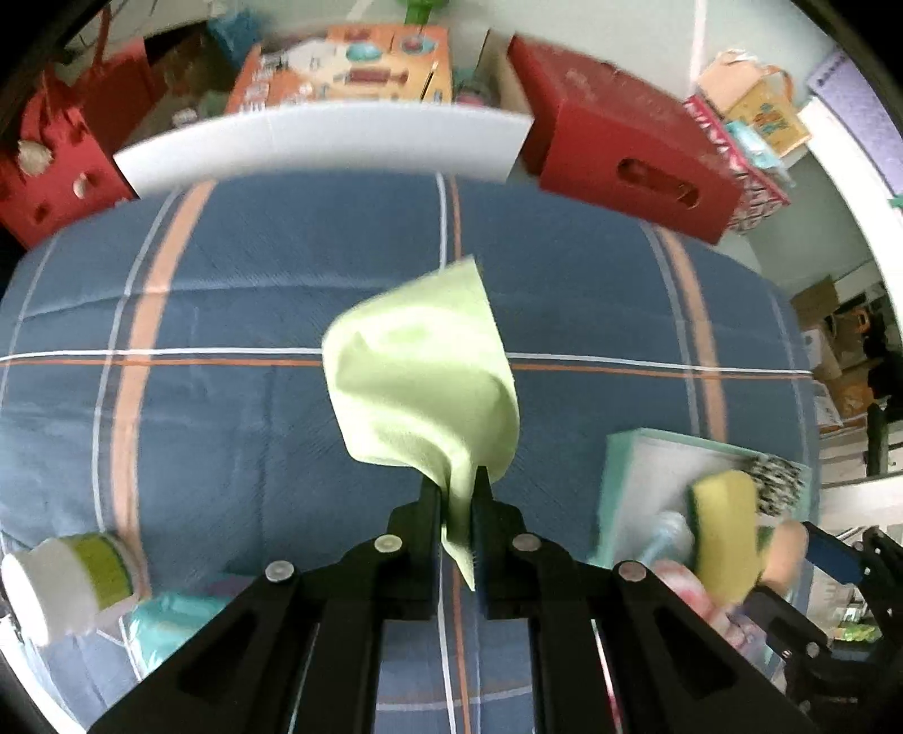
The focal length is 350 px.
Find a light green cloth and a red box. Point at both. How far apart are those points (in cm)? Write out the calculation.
Light green cloth: pixel (418, 373), depth: about 11.0 cm
Red box: pixel (613, 141), depth: about 27.2 cm
Offset in the image plane: about 32.1 cm
Depth offset = 27.2 - 11.0 = 16.2 cm
Straight-line distance = sqrt(offset in the image plane^2 + depth offset^2) = sqrt(32.1^2 + 16.2^2) = 36.0 cm
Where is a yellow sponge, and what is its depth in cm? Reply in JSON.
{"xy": [716, 500], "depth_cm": 17.0}
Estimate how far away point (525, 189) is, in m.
0.25
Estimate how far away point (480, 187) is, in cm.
23.9
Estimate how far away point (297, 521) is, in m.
0.16
